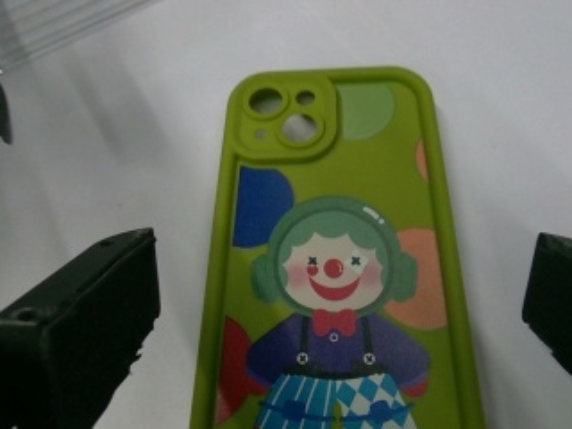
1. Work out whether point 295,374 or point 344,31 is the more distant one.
Point 344,31.
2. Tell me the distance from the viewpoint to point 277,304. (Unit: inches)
4.5 inches.
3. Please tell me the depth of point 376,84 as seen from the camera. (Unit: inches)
5.6 inches.
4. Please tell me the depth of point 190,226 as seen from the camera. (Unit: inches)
5.6 inches.
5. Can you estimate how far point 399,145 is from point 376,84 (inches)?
1.1 inches.
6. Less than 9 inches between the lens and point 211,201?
Yes.
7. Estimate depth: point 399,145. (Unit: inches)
5.2 inches.
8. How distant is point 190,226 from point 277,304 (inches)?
1.9 inches.
